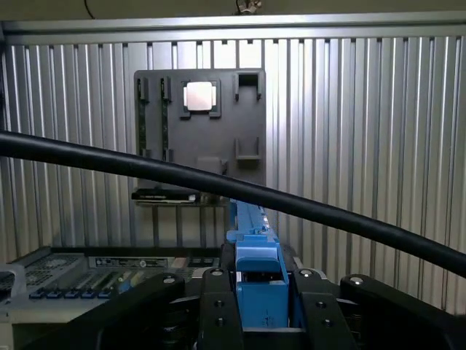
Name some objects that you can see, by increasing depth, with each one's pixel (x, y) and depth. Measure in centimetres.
black solid state drive: [147, 195]; 39.3 cm
gray mounting board: [213, 120]; 45.0 cm

